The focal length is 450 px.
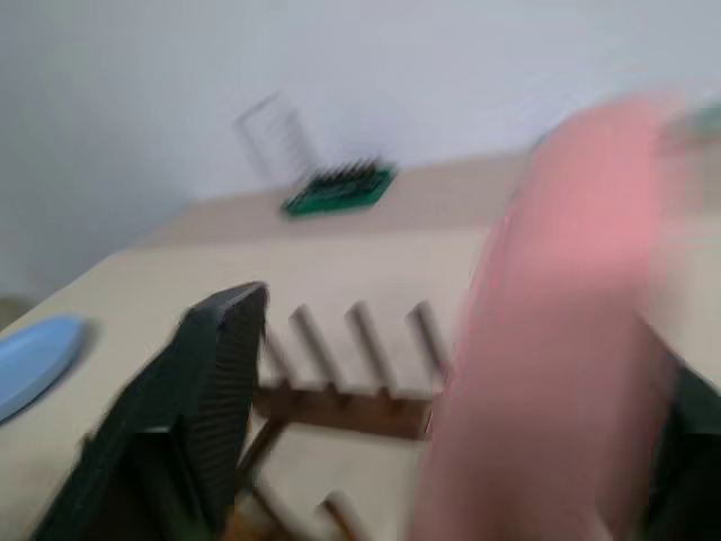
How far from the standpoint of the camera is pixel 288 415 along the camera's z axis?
12.47 inches

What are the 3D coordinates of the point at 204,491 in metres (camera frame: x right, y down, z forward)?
(-0.023, 0.033, 0.066)

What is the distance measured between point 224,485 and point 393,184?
616 mm

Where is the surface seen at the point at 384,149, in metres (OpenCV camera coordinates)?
(0.044, -0.187, 0.683)

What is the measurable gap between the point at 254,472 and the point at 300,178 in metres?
0.538

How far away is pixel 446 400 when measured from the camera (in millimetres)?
83

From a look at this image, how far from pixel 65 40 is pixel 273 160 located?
0.457m

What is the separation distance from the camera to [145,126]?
86.3 cm

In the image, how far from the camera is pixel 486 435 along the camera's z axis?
0.233 ft

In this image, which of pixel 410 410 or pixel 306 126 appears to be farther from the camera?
pixel 306 126

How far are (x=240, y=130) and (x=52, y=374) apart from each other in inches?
18.94

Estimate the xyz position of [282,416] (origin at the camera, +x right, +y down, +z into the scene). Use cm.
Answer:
(-5.3, 10.4, 31.8)

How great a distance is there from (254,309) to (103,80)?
0.950 meters

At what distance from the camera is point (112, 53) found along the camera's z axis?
0.795m

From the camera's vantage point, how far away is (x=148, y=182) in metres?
0.952

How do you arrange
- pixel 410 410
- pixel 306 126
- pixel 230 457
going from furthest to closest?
pixel 306 126 > pixel 410 410 > pixel 230 457

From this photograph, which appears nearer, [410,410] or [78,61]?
[410,410]

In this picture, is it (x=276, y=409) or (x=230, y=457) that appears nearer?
(x=230, y=457)

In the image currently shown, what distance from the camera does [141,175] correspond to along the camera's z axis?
0.948 metres

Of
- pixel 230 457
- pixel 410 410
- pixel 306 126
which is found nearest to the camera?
pixel 230 457

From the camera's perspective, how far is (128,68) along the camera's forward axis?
2.619ft

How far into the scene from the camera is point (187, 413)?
61mm

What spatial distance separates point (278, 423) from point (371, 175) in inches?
17.36
